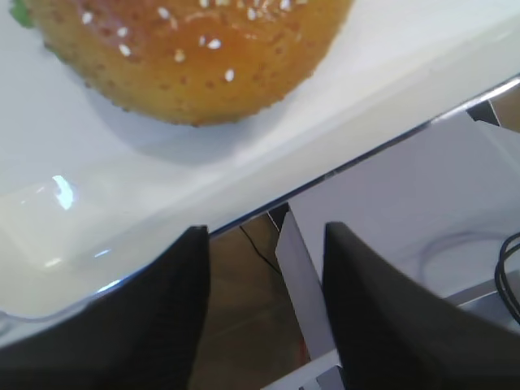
**Would you say the golden sesame bun is less than 5.2 in from the gripper's fingertips? Return a boolean.**
True

